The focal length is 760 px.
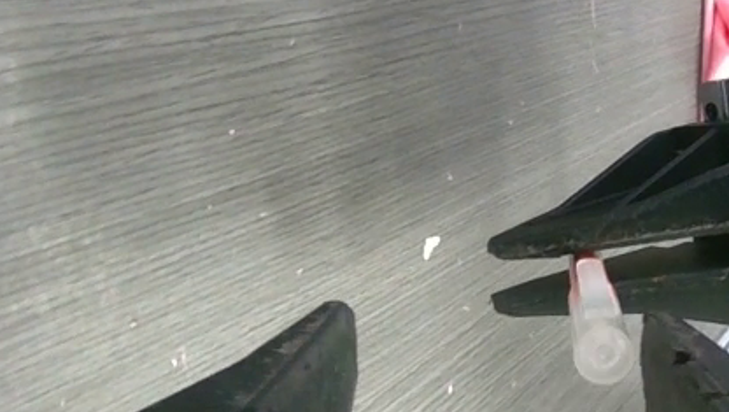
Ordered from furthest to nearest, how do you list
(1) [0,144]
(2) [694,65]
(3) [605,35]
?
(2) [694,65]
(3) [605,35]
(1) [0,144]

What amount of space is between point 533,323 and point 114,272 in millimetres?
208

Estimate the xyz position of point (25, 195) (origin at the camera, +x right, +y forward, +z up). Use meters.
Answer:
(-0.072, 0.181, 0.002)

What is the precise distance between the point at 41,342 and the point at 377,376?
4.67 inches

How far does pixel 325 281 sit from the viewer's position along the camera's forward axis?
248 millimetres

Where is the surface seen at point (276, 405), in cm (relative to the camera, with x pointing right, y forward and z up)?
(-1.0, 9.6, -2.5)

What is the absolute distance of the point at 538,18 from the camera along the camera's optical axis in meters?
0.32

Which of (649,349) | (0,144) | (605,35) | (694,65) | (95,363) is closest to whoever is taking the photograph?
(649,349)

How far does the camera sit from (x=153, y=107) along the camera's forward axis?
200 millimetres

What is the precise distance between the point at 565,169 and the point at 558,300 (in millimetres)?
158

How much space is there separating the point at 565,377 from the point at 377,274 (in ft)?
0.53

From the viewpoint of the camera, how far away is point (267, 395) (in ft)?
0.32

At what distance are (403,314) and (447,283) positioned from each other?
0.086 feet

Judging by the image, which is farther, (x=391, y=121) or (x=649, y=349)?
(x=391, y=121)

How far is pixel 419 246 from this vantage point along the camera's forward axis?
0.28 m

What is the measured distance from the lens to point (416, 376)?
288 mm

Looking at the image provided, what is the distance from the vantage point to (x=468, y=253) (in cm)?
30.3

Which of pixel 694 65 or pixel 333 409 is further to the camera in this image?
pixel 694 65

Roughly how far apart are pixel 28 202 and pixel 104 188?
0.02 meters

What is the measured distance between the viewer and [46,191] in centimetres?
18.4

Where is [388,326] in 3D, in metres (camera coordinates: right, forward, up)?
(0.009, 0.273, -0.043)

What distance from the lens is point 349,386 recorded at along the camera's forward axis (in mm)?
140
